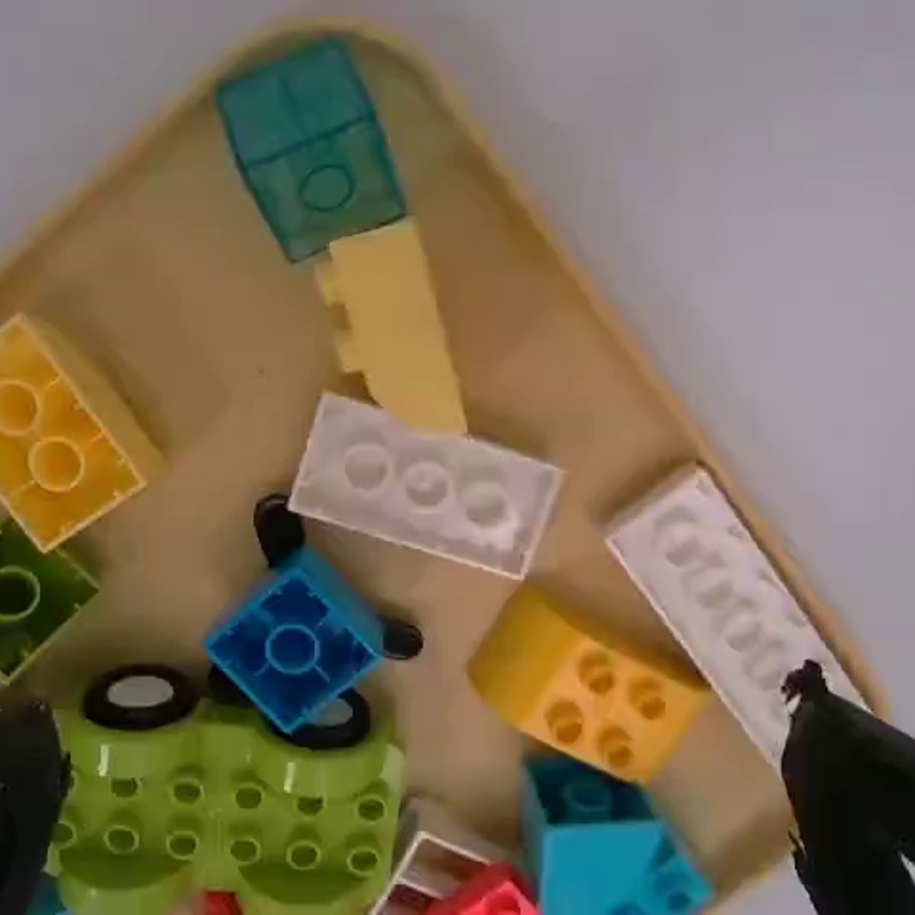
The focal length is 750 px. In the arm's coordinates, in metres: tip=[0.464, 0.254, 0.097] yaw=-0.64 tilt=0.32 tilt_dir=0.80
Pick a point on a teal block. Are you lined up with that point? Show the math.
Teal block: pixel (313, 143)
Going straight down, the gripper lands at: (408, 542)
Offset right in the picture ≈ -0.020 m
Offset up in the picture ≈ 0.095 m
Picture right, in the arm's axes = (cos(yaw), sin(yaw)) = (cos(-0.64), sin(-0.64)) = (0.802, -0.597)
Picture up, in the arm's axes = (-sin(yaw), cos(yaw)) = (0.597, 0.802)
Move = offset right × picture right + offset up × picture up = -0.020 × (0.802, -0.597) + 0.095 × (0.597, 0.802) = (0.041, 0.088) m
Goal = tip + move = (0.464, 0.254) + (0.041, 0.088) = (0.505, 0.342) m
Distance to move = √(0.041² + 0.088²) = 0.097 m
Lined up (within 0.02 m)? 0.097 ≥ 0.02, so no
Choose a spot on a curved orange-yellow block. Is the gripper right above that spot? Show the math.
Curved orange-yellow block: pixel (588, 683)
Going straight down, the gripper lands at: (408, 542)
Offset right in the picture ≈ 0.047 m
Offset up in the picture ≈ -0.038 m
Picture right, in the arm's axes = (cos(yaw), sin(yaw)) = (cos(-0.64), sin(-0.64)) = (0.802, -0.597)
Picture up, in the arm's axes = (-sin(yaw), cos(yaw)) = (0.597, 0.802)
Move = offset right × picture right + offset up × picture up = 0.047 × (0.802, -0.597) + (-0.038) × (0.597, 0.802) = (0.015, -0.059) m
Goal = tip + move = (0.464, 0.254) + (0.015, -0.059) = (0.479, 0.195) m
Distance to move = √(0.015² + (-0.059)²) = 0.061 m
Lined up (within 0.02 m)? 0.061 ≥ 0.02, so no
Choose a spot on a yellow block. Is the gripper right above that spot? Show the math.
Yellow block: pixel (46, 429)
Going straight down, the gripper lands at: (408, 542)
Offset right in the picture ≈ -0.086 m
Offset up in the picture ≈ 0.032 m
Picture right, in the arm's axes = (cos(yaw), sin(yaw)) = (cos(-0.64), sin(-0.64)) = (0.802, -0.597)
Picture up, in the arm's axes = (-sin(yaw), cos(yaw)) = (0.597, 0.802)
Move = offset right × picture right + offset up × picture up = -0.086 × (0.802, -0.597) + 0.032 × (0.597, 0.802) = (-0.050, 0.077) m
Goal = tip + move = (0.464, 0.254) + (-0.050, 0.077) = (0.414, 0.331) m
Distance to move = √((-0.050)² + 0.077²) = 0.092 m
Lined up (within 0.02 m)? 0.092 ≥ 0.02, so no
